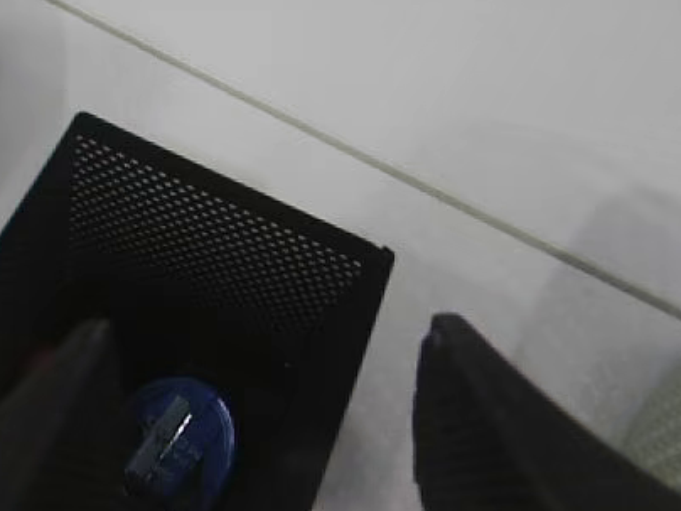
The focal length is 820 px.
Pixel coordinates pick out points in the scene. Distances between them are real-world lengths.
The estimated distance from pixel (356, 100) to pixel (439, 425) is 22.1 cm.
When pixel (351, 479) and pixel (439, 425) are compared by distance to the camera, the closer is pixel (439, 425).
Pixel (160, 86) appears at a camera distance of 29.4 cm.
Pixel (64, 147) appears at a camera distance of 16.1 cm.
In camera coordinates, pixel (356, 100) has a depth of 31.7 cm.
